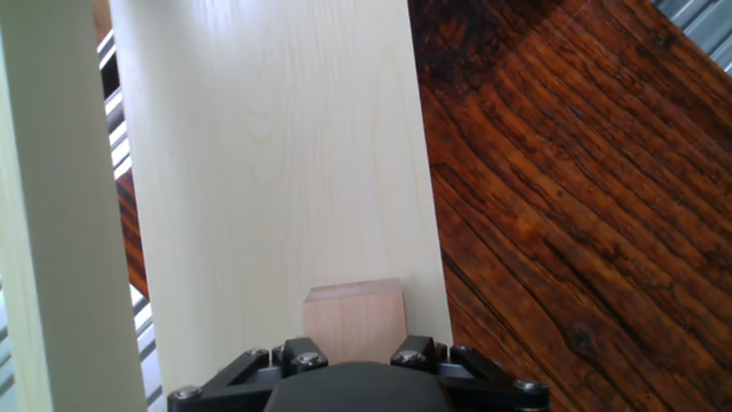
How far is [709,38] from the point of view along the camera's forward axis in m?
0.561

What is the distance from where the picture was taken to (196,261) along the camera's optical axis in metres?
0.291

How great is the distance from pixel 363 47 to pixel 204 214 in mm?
130

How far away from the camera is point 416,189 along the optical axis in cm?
29.4

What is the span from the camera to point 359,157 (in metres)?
0.293

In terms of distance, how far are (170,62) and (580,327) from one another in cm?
48.1

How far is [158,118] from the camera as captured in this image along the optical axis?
0.292 meters

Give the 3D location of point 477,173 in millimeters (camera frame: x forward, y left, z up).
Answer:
(557, -117, 30)

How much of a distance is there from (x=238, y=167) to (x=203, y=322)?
0.089 meters

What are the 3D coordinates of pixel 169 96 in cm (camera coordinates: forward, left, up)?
(29.2, 11.3, 5.9)

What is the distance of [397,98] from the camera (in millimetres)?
294

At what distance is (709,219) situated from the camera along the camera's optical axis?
1.842 ft

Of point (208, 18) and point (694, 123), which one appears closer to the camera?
point (208, 18)

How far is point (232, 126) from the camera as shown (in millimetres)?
292

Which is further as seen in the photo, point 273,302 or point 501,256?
point 501,256

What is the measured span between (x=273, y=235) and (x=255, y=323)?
0.166 feet

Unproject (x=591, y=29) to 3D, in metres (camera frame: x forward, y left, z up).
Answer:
(0.560, -0.240, 0.185)

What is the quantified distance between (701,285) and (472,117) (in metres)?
0.307

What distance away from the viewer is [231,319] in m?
0.291

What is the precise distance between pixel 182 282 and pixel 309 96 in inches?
4.97

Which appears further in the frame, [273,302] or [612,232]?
[612,232]
